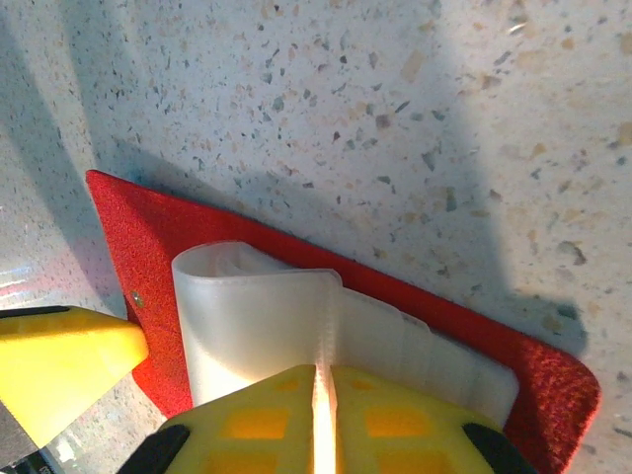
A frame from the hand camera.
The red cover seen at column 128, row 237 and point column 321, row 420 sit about 10 centimeters from each other.
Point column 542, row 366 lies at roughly 7 centimeters from the camera.
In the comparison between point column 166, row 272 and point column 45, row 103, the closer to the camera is point column 166, row 272.
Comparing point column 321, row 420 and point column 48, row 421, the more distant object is point column 48, row 421.
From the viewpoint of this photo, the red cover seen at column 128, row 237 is 14 centimeters away.
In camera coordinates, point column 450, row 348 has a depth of 8 centimeters.
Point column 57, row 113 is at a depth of 18 centimeters.
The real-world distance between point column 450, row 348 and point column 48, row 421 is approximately 17 centimeters.
